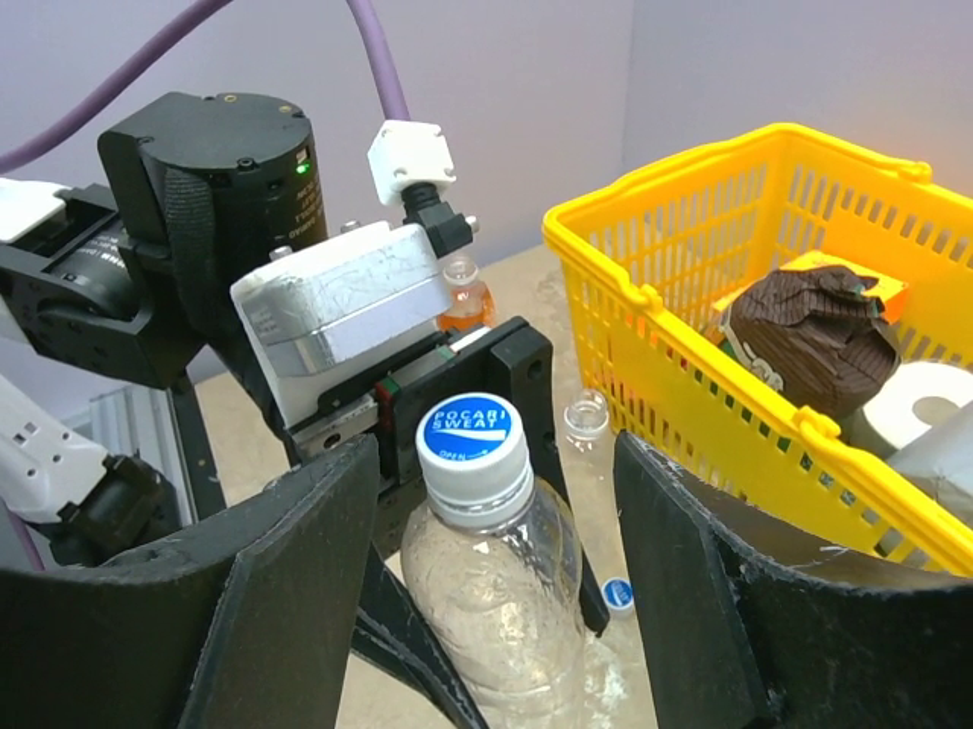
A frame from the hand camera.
(1) If the camera were focused on the bottle cap located at column 616, row 591, would switching to the small white cap located at column 472, row 441 mean focusing farther away? Answer in JSON.
Solution: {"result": "no"}
(2) If you set aside whichever of the small white cap located at column 472, row 441 and the bottle cap located at column 616, row 591 is farther from the camera, is the bottle cap located at column 616, row 591 what remains? Answer in JSON.
Solution: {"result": "no"}
